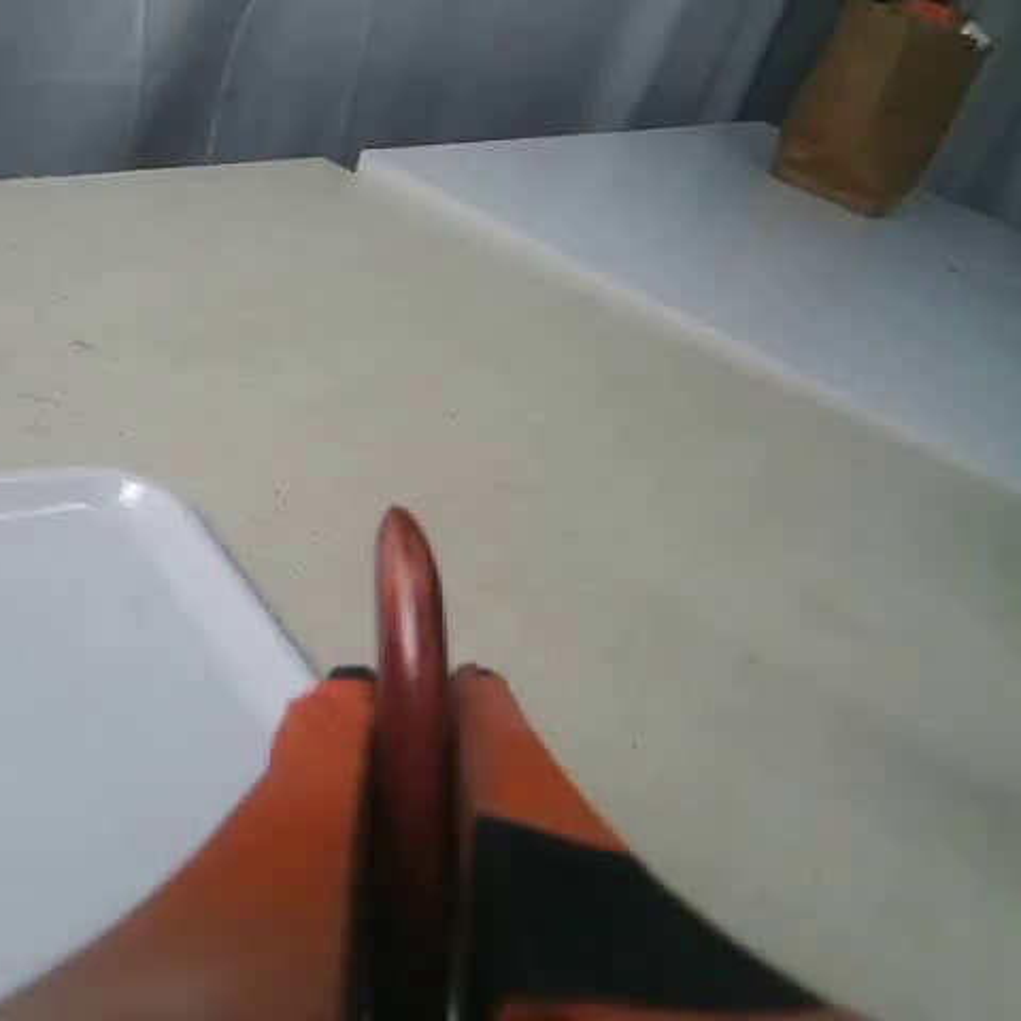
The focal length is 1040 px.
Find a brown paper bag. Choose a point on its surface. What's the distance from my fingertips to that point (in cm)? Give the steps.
Where the fingertips would meet: pixel (420, 742), depth ≈ 12.0 cm
Brown paper bag: pixel (873, 111), depth ≈ 130.8 cm
Forward = object depth − fingertip depth = 130.8 − 12.0 = 118.8 cm
Right of the fingertips ≈ 57.7 cm
Down from the fingertips ≈ -46.7 cm
Total distance = √(forward² + right² + down²) = √(118.8² + 57.7² + (-46.7)²) = 140.1 cm
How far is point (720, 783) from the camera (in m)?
0.355
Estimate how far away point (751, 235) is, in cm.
105.8
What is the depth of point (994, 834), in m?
0.376
